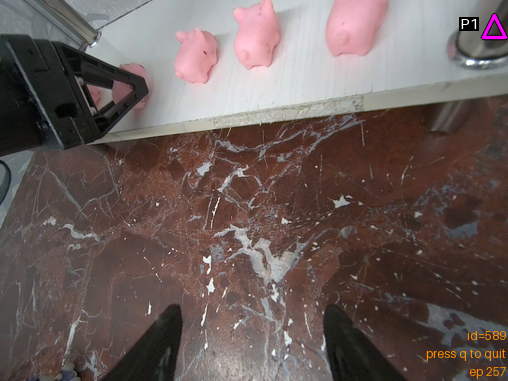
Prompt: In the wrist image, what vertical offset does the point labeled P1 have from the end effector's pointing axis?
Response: 10.6 centimetres up.

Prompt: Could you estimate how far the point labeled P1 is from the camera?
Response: 9.6 centimetres.

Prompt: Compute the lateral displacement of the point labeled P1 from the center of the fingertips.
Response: 11.0 centimetres to the right.

